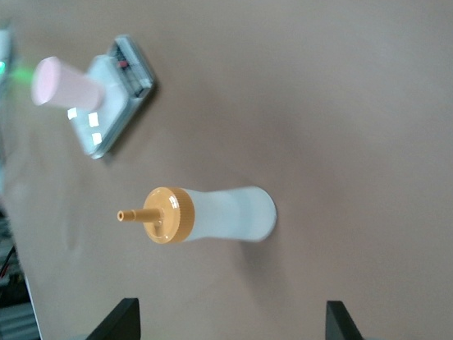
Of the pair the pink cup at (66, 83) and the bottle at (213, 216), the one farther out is the pink cup.
